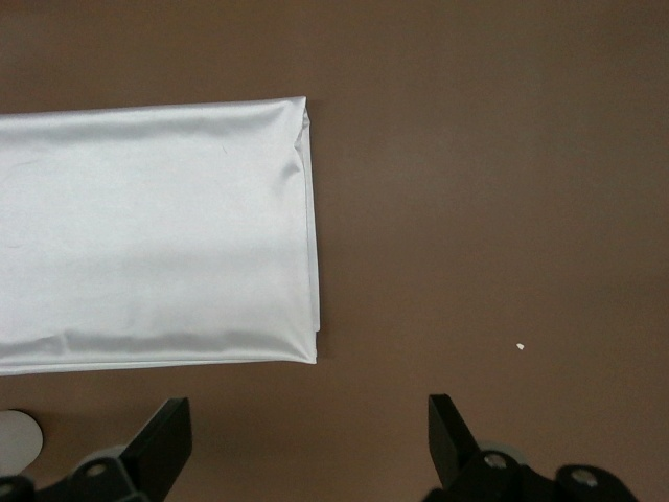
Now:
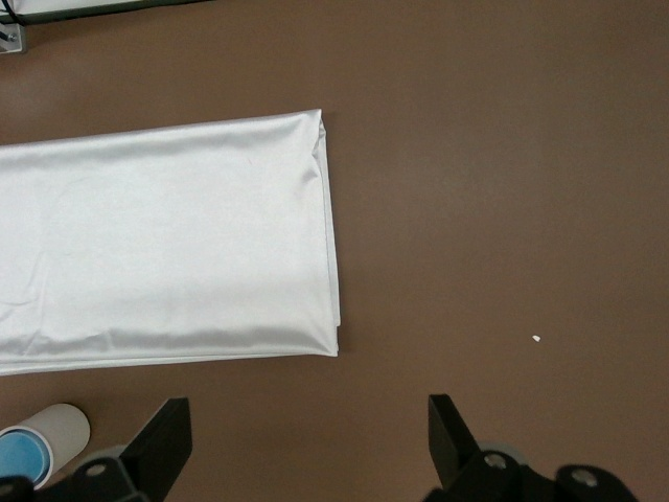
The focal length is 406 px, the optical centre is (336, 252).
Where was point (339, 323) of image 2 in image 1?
[318, 328]
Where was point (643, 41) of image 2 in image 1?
[645, 43]
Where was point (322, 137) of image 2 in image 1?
[306, 128]
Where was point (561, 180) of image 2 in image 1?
[554, 185]
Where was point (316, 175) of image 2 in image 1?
[298, 169]
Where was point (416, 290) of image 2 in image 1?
[401, 295]
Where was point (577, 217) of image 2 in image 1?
[568, 223]
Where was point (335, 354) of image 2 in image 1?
[313, 360]
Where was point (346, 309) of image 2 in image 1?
[326, 313]
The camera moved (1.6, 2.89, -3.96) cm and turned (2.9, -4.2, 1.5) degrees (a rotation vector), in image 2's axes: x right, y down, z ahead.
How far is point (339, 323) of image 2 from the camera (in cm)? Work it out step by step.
Match in image 1: (318, 328)
Lens distortion: small
Corrected for the turn = (318, 328) rotated by (-2.9, 4.2, -1.5) degrees = (350, 350)
Parallax in y = 350 - 323 = 27 px
Pixels from centre = 350 - 252 = 98 px
Depth = (focal length * move down - pixels from centre * move ahead) / parallax = (406 * 2.89 - 98 * (-3.96)) / 27 = (1173.34 - (-388.08)) / 27 = 1561.42 / 27 = 57.8 cm
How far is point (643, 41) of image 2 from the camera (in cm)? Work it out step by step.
Match in image 1: (645, 43)
Lens distortion: small
Corrected for the turn = (645, 43) rotated by (-2.9, 4.2, -1.5) degrees = (680, 48)
Parallax in x = 680 - 643 = 37 px
Pixels from centre = 680 - 336 = 344 px
Depth = (focal length * move right - pixels from centre * move ahead) / parallax = (406 * 1.6 - 344 * (-3.96)) / 37 = (649.6 - (-1362.24)) / 37 = 2011.84 / 37 = 54.4 cm
